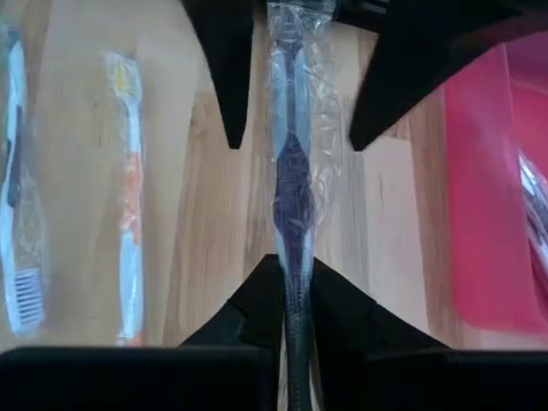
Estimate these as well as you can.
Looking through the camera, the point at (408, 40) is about 12.0 centimetres away.
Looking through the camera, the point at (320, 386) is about 8.2 centimetres away.
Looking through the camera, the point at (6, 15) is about 23.2 centimetres away.
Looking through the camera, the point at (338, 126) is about 28.8 centimetres away.
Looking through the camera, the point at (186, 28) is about 27.2 centimetres away.
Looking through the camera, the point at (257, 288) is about 8.2 centimetres away.
